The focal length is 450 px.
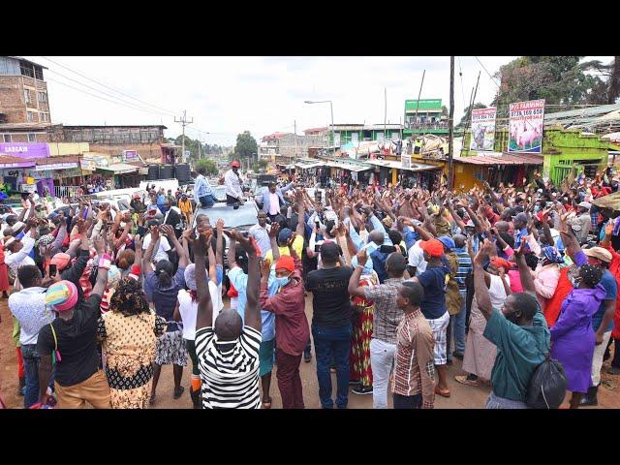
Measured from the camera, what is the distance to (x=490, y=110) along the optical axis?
20406mm

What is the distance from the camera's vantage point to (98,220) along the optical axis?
7797 millimetres

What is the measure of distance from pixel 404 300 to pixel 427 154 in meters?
22.5

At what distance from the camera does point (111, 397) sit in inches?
144

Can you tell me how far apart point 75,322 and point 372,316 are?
9.55ft

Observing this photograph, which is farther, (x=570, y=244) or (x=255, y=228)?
(x=255, y=228)

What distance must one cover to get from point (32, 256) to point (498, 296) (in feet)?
23.8

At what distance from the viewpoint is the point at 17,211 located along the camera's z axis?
1250cm

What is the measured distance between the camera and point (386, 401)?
14.1 ft

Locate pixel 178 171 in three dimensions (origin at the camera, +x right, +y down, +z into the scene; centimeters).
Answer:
(-1143, -527, 3909)

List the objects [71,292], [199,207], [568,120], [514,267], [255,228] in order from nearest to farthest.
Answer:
[71,292] → [514,267] → [255,228] → [199,207] → [568,120]

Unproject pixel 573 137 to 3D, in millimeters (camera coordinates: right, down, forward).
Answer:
(10879, -3932, 18500)

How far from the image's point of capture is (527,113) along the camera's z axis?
736 inches

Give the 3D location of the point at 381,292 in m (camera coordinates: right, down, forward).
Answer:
(0.64, 0.54, 4.07)

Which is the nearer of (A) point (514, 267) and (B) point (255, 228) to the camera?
(A) point (514, 267)

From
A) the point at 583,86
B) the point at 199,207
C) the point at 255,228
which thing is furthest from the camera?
the point at 583,86

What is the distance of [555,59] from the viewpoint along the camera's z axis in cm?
3384

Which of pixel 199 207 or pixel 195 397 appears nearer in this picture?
pixel 195 397

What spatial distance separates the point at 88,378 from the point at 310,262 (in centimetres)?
482

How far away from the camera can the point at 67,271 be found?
457cm

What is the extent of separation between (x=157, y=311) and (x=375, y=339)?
2357mm

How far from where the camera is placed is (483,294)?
124 inches

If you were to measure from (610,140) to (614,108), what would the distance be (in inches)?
269
